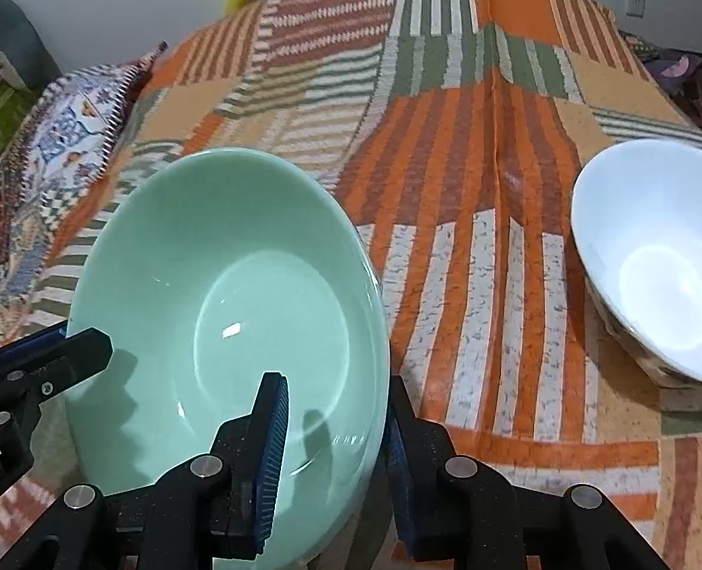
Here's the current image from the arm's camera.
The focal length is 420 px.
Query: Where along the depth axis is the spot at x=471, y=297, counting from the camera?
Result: about 188 millimetres
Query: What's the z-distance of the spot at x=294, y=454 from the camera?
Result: about 141 millimetres
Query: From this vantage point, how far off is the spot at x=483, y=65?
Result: about 328 millimetres
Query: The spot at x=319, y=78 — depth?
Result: about 422 millimetres
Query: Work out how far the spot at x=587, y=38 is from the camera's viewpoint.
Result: about 391 millimetres
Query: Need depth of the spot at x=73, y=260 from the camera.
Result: about 324 millimetres
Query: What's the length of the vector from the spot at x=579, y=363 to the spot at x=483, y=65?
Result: about 279 millimetres
